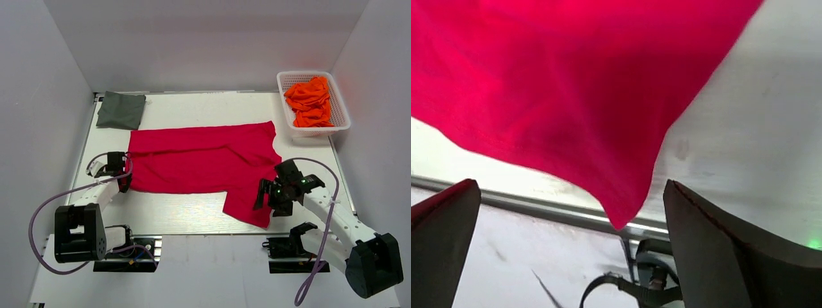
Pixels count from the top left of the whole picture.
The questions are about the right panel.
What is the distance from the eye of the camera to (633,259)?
0.240 meters

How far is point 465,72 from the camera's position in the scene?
0.163 meters

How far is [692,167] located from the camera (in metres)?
0.169

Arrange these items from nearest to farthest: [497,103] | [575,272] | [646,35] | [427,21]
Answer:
[646,35] < [427,21] < [497,103] < [575,272]

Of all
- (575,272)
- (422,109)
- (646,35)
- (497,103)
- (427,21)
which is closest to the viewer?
(646,35)

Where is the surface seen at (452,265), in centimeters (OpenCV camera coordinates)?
(-5.6, 3.8, 11.5)

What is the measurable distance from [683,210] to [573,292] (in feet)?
0.718

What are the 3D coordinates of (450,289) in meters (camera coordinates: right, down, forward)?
(-0.056, 0.046, 0.114)

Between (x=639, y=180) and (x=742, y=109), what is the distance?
5.8 cm

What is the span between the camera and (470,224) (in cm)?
13.3

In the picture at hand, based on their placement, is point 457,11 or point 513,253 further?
point 513,253

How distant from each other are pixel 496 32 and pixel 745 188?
0.433ft

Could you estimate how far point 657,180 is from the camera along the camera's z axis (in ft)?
0.593

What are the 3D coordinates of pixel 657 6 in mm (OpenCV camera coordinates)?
(14, -51, 120)

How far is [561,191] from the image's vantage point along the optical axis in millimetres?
212

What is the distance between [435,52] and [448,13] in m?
0.026

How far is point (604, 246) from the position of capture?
233mm

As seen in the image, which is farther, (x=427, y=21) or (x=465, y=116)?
(x=465, y=116)

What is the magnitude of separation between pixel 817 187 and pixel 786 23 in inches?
3.00

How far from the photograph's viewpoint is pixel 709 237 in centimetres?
10.1

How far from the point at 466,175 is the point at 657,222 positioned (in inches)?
5.18

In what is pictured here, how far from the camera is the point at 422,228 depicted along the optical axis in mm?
93

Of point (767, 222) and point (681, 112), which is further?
point (767, 222)
